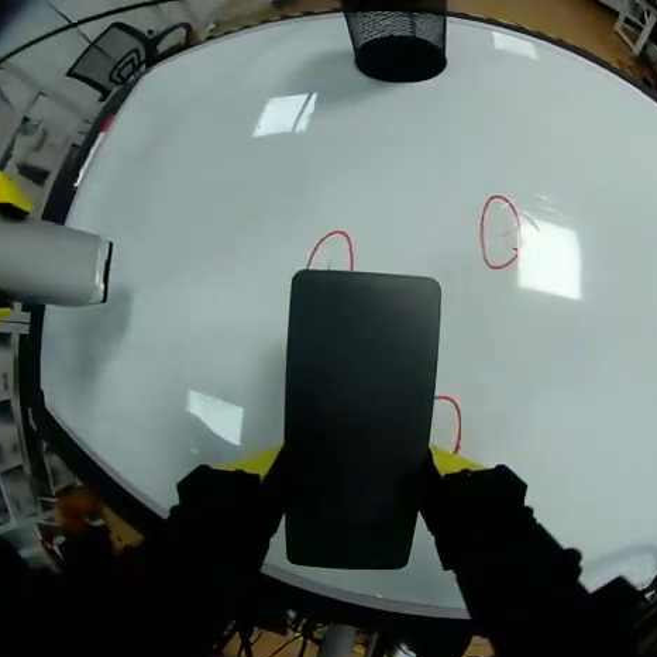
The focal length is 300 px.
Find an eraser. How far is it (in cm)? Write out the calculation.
Position in the image: (363, 416)
Endpoints: (285, 415), (430, 427)
Span in the image = sqrt((430 - 285)^2 + (427 - 415)^2) = 145 px
True span: about 4.6 cm
Distance from the camera = focal length * true span / span in the image = 300 * 4.6 / 145 = 9.5 cm
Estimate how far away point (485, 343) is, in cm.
16.1
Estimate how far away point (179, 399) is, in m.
0.200
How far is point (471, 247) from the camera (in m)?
0.164
